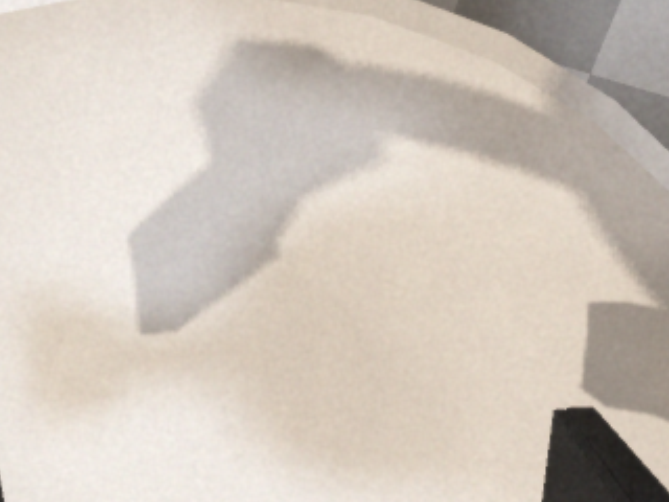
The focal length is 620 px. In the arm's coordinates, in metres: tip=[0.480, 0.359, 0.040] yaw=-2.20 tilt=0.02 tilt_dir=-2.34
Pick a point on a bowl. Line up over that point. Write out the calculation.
Bowl: pixel (178, 333)
Spot straight below the gripper: (269, 352)
Gap right in the image ≈ -0.017 m
Gap up in the image ≈ 0.005 m
Image right, in the arm's axes = (cos(yaw), sin(yaw)) = (cos(-2.20), sin(-2.20)) = (-0.589, -0.808)
Image up, in the arm's axes = (-sin(yaw), cos(yaw)) = (0.808, -0.589)
Move = gap right × image right + gap up × image up = -0.017 × (-0.589, -0.808) + 0.005 × (0.808, -0.589) = (0.014, 0.011) m
Goal = tip + move = (0.480, 0.359) + (0.014, 0.011) = (0.494, 0.370) m
Length of the move = √(0.014² + 0.011²) = 0.018 m
Lined up before moving (within 0.02 m)? 0.018 < 0.02, so yes
